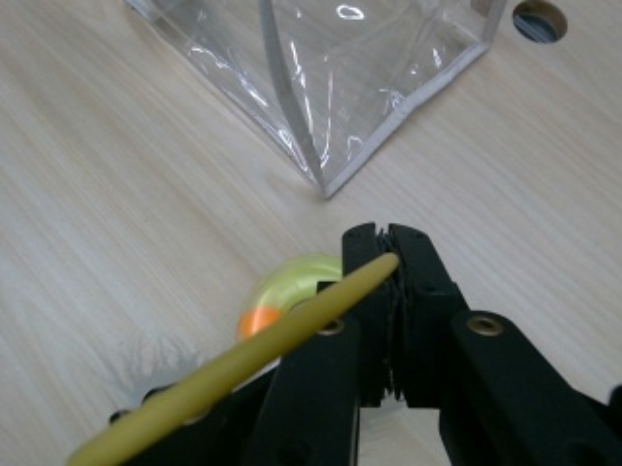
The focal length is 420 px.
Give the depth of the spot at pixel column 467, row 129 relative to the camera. approx. 32.3 cm
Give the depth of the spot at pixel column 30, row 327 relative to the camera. approx. 28.9 cm
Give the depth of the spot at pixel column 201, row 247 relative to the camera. approx. 30.1 cm
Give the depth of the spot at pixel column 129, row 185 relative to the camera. approx. 31.8 cm
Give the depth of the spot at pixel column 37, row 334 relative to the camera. approx. 28.8 cm
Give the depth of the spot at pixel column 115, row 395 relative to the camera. approx. 27.4 cm
